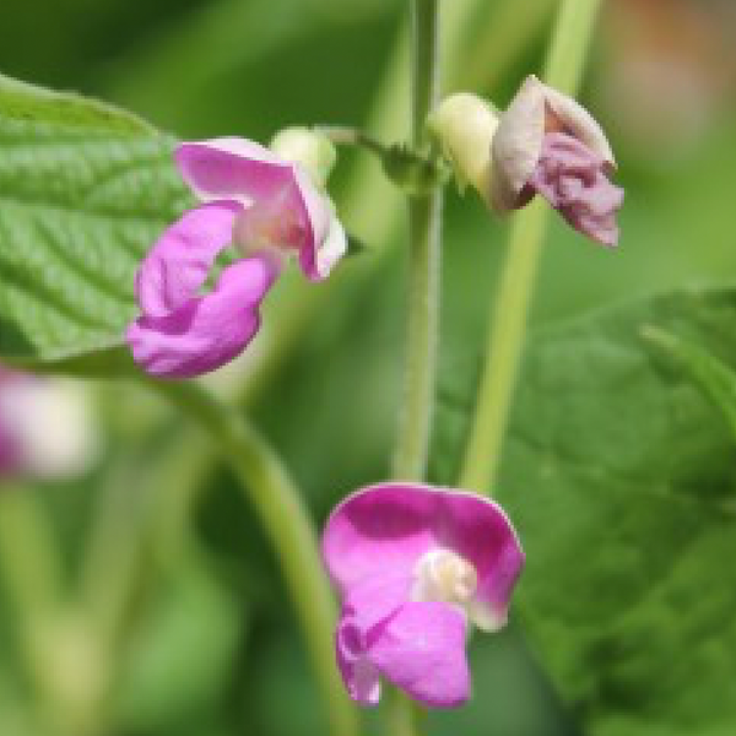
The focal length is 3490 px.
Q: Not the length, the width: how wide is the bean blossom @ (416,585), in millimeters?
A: 18 millimeters
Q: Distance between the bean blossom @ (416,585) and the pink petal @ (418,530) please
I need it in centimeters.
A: 0.5 centimeters
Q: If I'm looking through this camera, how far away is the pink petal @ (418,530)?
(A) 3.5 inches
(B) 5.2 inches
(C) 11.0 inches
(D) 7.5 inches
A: (C) 11.0 inches
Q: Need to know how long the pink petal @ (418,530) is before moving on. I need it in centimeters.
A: 1.5 centimeters
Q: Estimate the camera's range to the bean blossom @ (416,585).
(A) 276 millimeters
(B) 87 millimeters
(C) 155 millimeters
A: (A) 276 millimeters
